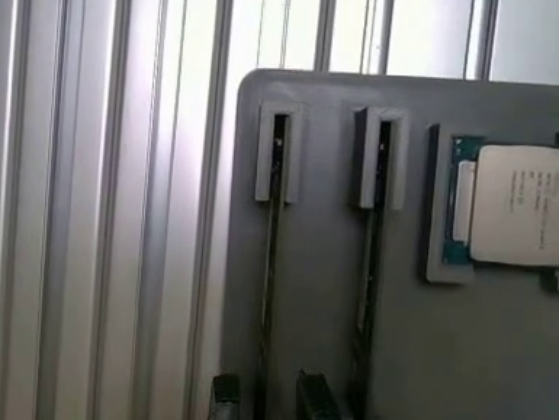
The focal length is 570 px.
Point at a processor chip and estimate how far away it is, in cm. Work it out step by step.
Pixel: (527, 185)
Edge pixels: (522, 265), (532, 145)
Span in pixels = √((532 - 522)² + (265 - 145)²) = 120 px
True span ≈ 4.3 cm
Depth = focal length · true span / span in pixels = 570 · 4.3 / 120 = 20.4 cm
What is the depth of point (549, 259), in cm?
20.2
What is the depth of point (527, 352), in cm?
21.8
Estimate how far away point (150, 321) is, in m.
0.23
